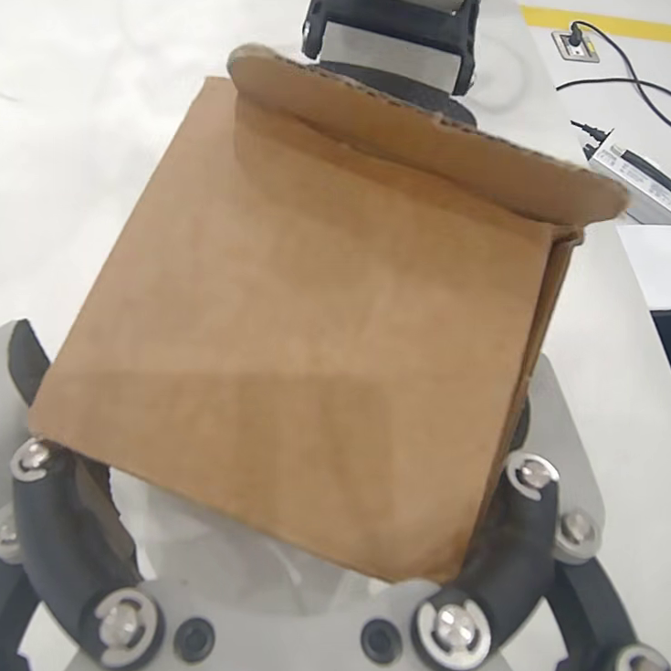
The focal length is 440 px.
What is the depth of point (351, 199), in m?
0.10
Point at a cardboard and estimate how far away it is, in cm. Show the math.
Location: (306, 336)
Edge pixels: (128, 222), (524, 393)
Span in pixels = sqrt((524 - 128)**2 + (393 - 222)**2) = 431 px
Actual span ~ 8.9 cm
Depth = focal length * actual span / span in pixels = 440 * 8.9 / 431 = 9.1 cm
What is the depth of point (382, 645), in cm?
5.9
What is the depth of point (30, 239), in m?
0.18
